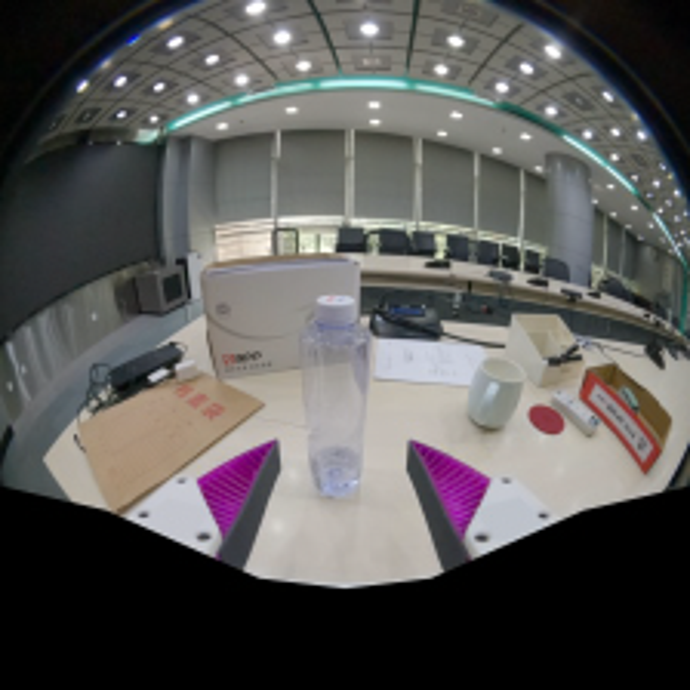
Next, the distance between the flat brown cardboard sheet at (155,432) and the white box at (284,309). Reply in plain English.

roughly 0.34 m

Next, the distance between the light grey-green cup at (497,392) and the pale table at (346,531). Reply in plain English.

roughly 0.29 m

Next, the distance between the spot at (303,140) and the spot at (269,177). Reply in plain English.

roughly 1.01 m

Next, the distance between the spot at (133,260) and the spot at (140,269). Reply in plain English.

roughly 0.22 m

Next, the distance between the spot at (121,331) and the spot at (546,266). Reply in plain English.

roughly 5.85 m

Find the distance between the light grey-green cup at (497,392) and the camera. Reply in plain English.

It's about 0.36 m away.

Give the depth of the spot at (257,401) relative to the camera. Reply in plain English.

Approximately 0.46 m.

